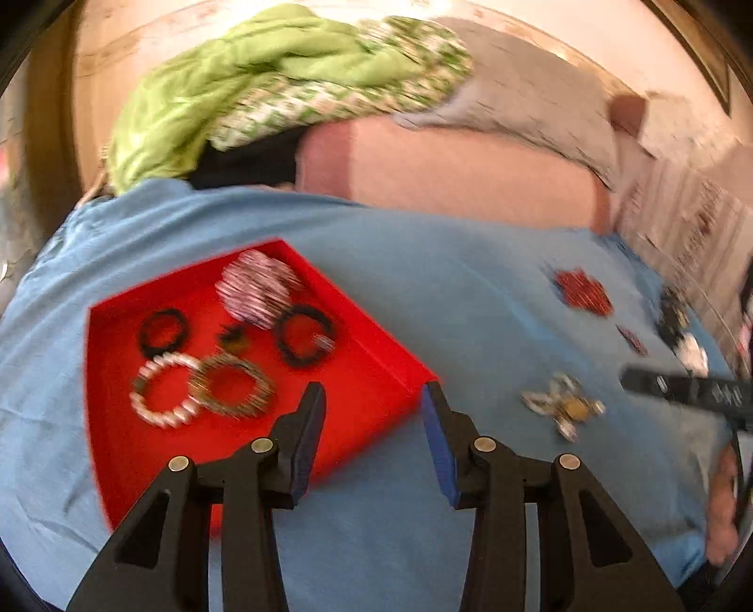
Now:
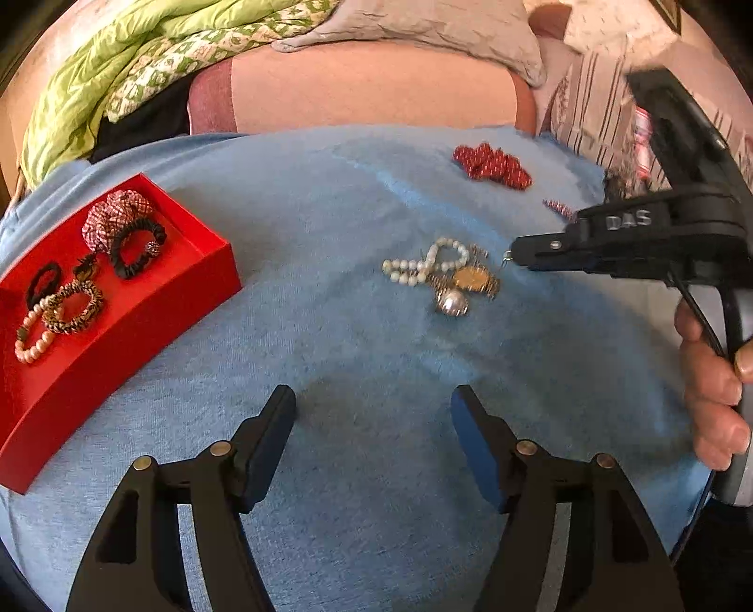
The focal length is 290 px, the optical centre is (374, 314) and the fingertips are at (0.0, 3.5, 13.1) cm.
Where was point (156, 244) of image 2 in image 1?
[331, 342]
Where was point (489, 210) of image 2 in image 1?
[584, 341]
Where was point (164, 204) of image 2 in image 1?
[320, 287]
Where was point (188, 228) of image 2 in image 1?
[359, 328]
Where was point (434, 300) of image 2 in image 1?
[556, 427]
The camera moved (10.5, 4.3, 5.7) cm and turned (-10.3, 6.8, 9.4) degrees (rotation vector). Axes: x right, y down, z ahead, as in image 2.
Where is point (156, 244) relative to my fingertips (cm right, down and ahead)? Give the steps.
Match in image 1: (331, 342)
Lens distortion: too large to triangulate
Depth by eye ≈ 17.2 cm
Right of the camera ≈ -16.7 cm
Down from the camera ≈ -5.4 cm
Offset = (right, down, depth) − fingertips = (-16.7, -5.4, 17.2) − (0.0, 3.5, 13.1) = (-16.7, -8.9, 4.1) cm
Would closing now pinch that exact spot? no
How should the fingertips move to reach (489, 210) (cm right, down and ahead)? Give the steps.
Match in image 1: (584, 341)
Lens distortion: too large to triangulate
Depth by eye ≈ 25.4 cm
Right of the camera ≈ 11.2 cm
Down from the camera ≈ -10.2 cm
Offset = (right, down, depth) − fingertips = (11.2, -10.2, 25.4) − (0.0, 3.5, 13.1) = (11.2, -13.7, 12.3) cm
Would closing now pinch that exact spot? no
